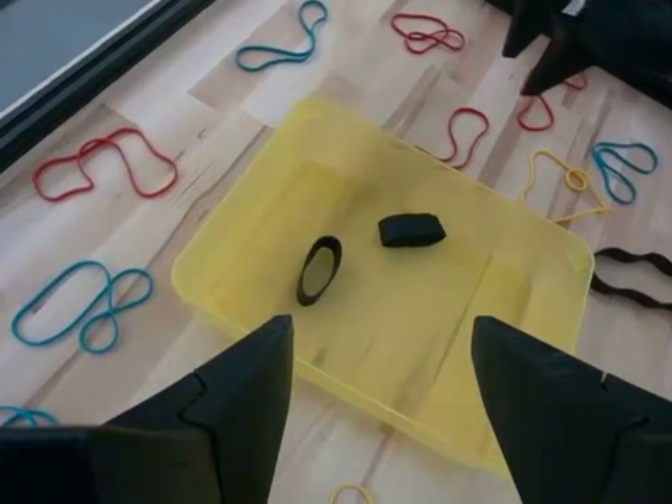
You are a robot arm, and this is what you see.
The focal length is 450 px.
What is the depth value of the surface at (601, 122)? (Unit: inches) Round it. approx. 19 inches
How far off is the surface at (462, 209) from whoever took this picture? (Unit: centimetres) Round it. approx. 38 centimetres
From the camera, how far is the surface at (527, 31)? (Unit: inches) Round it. approx. 15 inches
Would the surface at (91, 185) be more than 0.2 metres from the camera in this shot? yes
